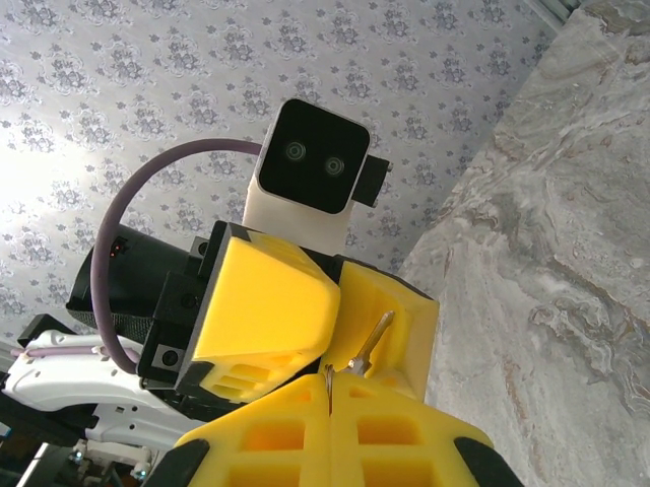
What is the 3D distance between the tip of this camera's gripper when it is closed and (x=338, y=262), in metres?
0.064

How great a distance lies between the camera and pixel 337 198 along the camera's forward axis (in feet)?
0.586

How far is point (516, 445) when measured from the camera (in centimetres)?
36.4

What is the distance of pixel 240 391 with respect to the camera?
11.8 cm

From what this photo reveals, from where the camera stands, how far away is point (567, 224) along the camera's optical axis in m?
0.437

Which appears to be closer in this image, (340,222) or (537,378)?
(340,222)

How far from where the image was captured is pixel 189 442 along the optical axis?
64 mm

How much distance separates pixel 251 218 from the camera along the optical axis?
17.7cm

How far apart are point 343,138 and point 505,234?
413 mm

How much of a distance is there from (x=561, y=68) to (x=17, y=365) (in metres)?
0.767

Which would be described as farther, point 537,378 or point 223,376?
point 537,378

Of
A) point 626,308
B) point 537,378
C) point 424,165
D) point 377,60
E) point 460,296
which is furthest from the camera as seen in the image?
point 424,165

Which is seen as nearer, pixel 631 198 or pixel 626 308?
pixel 626 308

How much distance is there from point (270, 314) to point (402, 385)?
0.120 feet

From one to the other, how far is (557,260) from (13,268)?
0.824 meters

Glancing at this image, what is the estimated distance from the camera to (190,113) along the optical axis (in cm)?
64.5

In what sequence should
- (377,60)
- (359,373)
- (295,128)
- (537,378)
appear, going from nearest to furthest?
(359,373), (295,128), (537,378), (377,60)

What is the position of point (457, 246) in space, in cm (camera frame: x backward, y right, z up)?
(-59.7, 19.7, -0.3)

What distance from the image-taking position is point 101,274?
0.611 feet

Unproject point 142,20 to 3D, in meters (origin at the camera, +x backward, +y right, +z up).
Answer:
(-0.597, -0.279, 0.340)

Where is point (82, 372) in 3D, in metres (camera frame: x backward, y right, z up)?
(-0.331, -0.205, -0.109)

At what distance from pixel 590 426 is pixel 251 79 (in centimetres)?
62.7

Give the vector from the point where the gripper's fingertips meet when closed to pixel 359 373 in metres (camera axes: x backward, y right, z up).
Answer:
(-0.006, 0.007, 0.003)

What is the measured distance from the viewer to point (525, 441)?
35.9cm

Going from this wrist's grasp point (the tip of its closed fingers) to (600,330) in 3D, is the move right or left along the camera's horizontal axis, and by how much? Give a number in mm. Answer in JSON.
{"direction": "right", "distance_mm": 243}

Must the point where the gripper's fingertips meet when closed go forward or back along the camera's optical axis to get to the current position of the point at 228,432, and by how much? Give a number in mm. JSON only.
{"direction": "back", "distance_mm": 27}

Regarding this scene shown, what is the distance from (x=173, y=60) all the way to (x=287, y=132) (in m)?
0.557
